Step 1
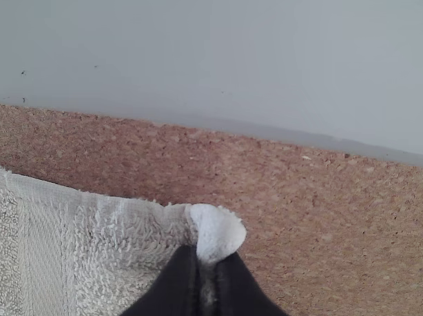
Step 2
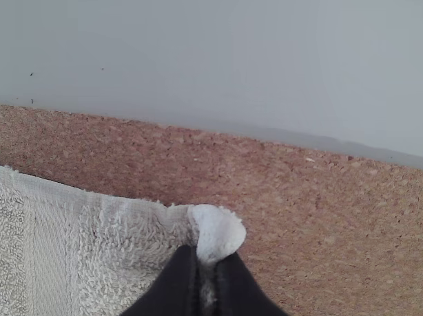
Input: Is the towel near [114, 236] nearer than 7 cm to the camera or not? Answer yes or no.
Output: no
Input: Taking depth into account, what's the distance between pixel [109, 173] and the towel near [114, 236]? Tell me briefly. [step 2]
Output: Roughly 1.9 cm.
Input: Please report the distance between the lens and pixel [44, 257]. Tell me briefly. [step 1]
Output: 11.7 cm from the camera.
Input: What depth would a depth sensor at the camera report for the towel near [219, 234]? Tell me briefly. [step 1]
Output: Somewhere near 9.9 cm.
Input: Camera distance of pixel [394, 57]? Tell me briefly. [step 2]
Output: Roughly 9.9 cm from the viewpoint.
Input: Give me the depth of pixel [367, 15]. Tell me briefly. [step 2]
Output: Estimated at 10.1 cm.
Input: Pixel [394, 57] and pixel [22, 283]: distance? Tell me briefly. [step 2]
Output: About 15.2 cm, straight-line.
